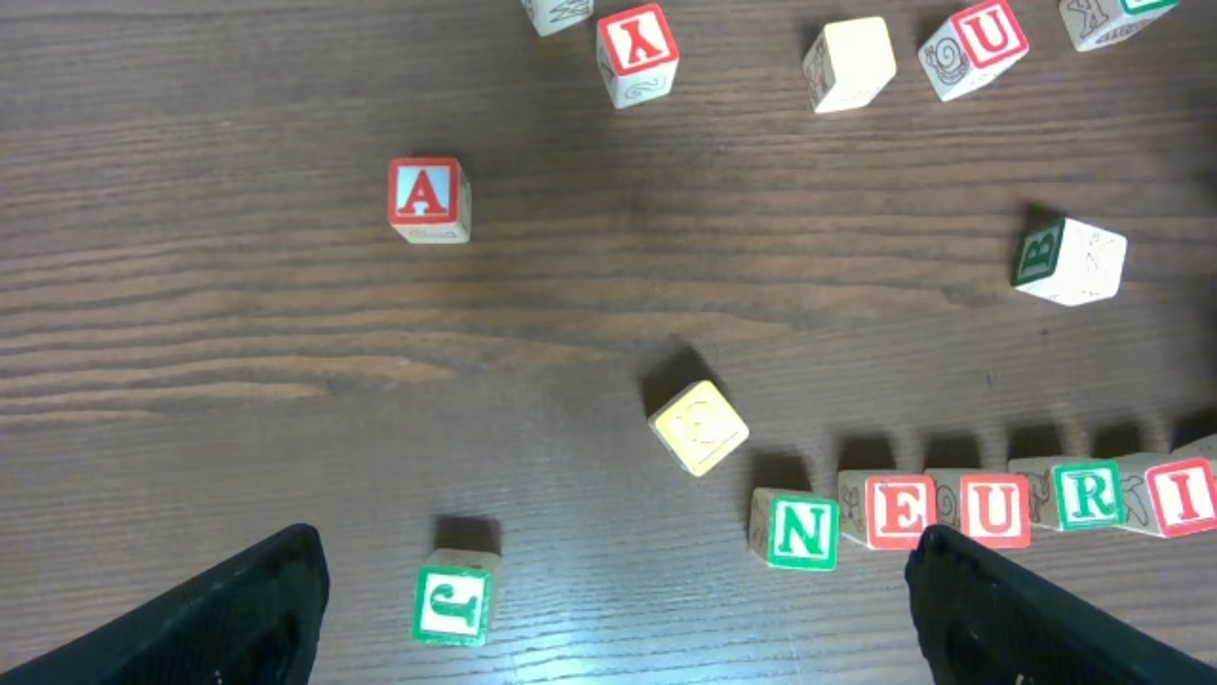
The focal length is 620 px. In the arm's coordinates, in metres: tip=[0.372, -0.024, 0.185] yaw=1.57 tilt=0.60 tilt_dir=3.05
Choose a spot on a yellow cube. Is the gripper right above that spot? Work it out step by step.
Yellow cube: pixel (698, 427)
Going straight down, the gripper lands at: (584, 476)
Offset right in the image ~ 0.047 m
Offset up in the image ~ 0.023 m
Image right, in the arm's axes = (cos(yaw), sin(yaw)) = (cos(1.57), sin(1.57)) = (0.001, 1.000)
Image up, in the arm's axes = (-sin(yaw), cos(yaw)) = (-1.000, 0.001)
Move = offset right * image right + offset up * image up = 0.047 * (0.001, 1.000) + 0.023 * (-1.000, 0.001) = (-0.023, 0.047) m
Goal = tip + move = (0.372, -0.024) + (-0.023, 0.047) = (0.349, 0.023) m
Length of the move = sqrt((-0.023)**2 + 0.047**2) = 0.052 m
Lined up (within 0.02 m)? 0.052 >= 0.02, so no
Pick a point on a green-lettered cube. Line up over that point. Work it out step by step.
Green-lettered cube: pixel (792, 522)
Going straight down, the gripper lands at: (584, 476)
Offset right in the image ~ 0.086 m
Offset up in the image ~ -0.017 m
Image right, in the arm's axes = (cos(yaw), sin(yaw)) = (cos(1.57), sin(1.57)) = (0.001, 1.000)
Image up, in the arm's axes = (-sin(yaw), cos(yaw)) = (-1.000, 0.001)
Move = offset right * image right + offset up * image up = 0.086 * (0.001, 1.000) + (-0.017) * (-1.000, 0.001) = (0.017, 0.086) m
Goal = tip + move = (0.372, -0.024) + (0.017, 0.086) = (0.389, 0.062) m
Length of the move = sqrt(0.017**2 + 0.086**2) = 0.088 m
Lined up before moving (within 0.02 m)? 0.088 >= 0.02, so no
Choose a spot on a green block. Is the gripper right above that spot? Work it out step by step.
Green block: pixel (1088, 488)
Going straight down, the gripper lands at: (584, 476)
Offset right in the image ~ 0.212 m
Offset up in the image ~ -0.002 m
Image right, in the arm's axes = (cos(yaw), sin(yaw)) = (cos(1.57), sin(1.57)) = (0.001, 1.000)
Image up, in the arm's axes = (-sin(yaw), cos(yaw)) = (-1.000, 0.001)
Move = offset right * image right + offset up * image up = 0.212 * (0.001, 1.000) + (-0.002) * (-1.000, 0.001) = (0.002, 0.212) m
Goal = tip + move = (0.372, -0.024) + (0.002, 0.212) = (0.374, 0.188) m
Length of the move = sqrt(0.002**2 + 0.212**2) = 0.212 m
Lined up (within 0.02 m)? 0.212 >= 0.02, so no
